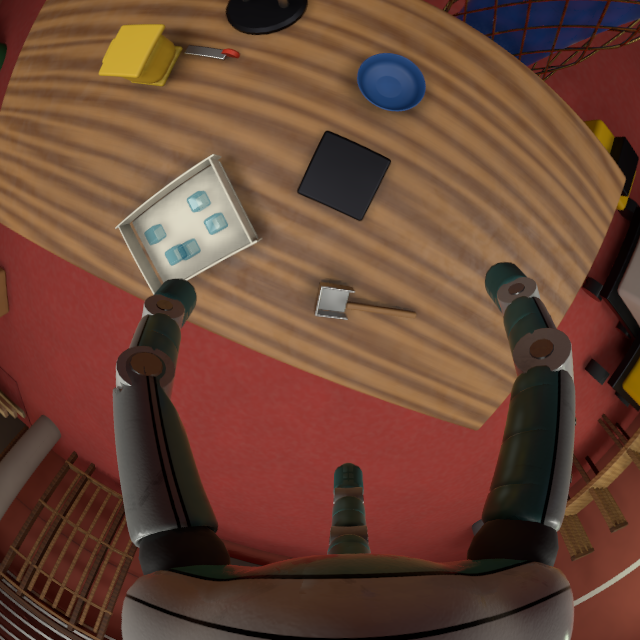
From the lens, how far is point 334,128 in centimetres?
40.1

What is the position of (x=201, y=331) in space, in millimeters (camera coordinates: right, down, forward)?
(-634, 62, 1460)

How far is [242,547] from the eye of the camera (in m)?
2.69

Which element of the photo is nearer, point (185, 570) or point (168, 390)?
point (185, 570)

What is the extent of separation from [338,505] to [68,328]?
7.428ft

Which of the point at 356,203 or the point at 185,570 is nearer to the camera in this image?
the point at 185,570

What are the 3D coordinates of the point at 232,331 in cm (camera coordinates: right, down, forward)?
(-17.6, 2.3, 56.3)

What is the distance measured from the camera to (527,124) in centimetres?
35.8

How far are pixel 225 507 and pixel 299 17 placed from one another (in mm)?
3161

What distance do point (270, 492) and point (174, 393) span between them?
1.16 meters

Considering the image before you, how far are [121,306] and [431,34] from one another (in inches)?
71.20

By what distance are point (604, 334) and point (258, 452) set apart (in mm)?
2658

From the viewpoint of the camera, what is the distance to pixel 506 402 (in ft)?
5.26

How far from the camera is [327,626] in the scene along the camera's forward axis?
16 mm

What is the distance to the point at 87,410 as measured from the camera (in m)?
1.85

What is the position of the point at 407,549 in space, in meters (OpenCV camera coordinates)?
(1.071, 2.809, 2.646)

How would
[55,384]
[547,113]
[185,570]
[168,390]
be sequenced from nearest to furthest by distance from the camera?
[185,570] < [168,390] < [547,113] < [55,384]

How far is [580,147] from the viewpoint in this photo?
13.93 inches

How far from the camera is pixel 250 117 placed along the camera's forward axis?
15.52 inches

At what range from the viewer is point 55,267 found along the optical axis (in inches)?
51.98

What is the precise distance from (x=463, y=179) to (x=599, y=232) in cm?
40.0

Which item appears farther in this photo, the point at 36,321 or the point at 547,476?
the point at 36,321

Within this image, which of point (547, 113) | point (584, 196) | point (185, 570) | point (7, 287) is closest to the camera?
point (185, 570)
